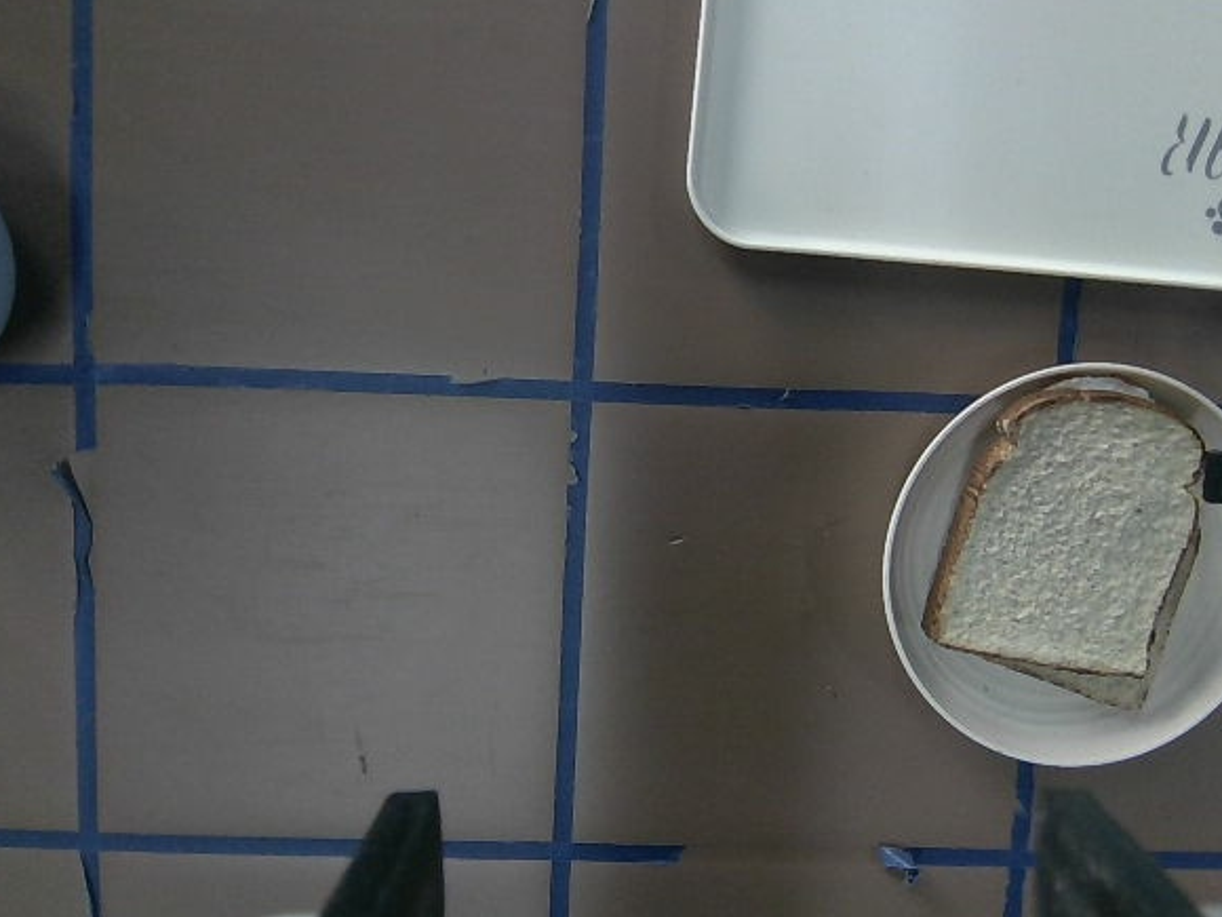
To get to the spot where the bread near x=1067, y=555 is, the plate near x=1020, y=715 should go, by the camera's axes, 0.3 inches to the right, 3.4 inches up and 1.5 inches back.
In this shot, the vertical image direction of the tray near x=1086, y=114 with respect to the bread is up.
